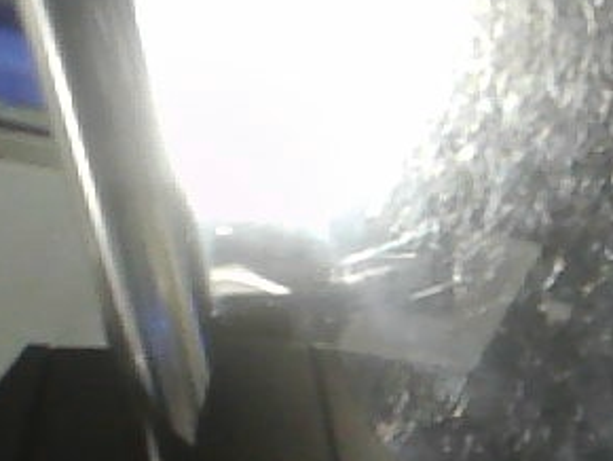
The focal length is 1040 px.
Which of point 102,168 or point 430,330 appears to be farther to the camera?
point 430,330

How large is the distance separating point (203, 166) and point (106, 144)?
0.027 metres

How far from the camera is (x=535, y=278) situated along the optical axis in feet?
0.545

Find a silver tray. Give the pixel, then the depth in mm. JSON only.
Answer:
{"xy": [603, 371], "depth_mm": 176}

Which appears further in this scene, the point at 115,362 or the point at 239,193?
the point at 239,193

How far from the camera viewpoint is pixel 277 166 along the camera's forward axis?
0.473 feet

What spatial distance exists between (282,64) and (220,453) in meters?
0.067

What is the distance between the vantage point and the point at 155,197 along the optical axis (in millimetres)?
121

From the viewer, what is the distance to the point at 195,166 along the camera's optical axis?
139 mm

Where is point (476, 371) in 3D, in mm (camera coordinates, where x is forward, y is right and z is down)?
(171, 26, 22)

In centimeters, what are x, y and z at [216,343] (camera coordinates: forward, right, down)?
(10.9, -0.9, 1.2)

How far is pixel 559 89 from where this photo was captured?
0.157 meters

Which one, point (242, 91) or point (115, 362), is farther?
point (242, 91)

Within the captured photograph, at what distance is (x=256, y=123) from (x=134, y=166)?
2.7 centimetres

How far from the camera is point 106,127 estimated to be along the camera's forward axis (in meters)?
0.115

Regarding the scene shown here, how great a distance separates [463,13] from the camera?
149 mm

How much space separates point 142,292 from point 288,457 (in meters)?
0.031

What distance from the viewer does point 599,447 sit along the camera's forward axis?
0.181 m
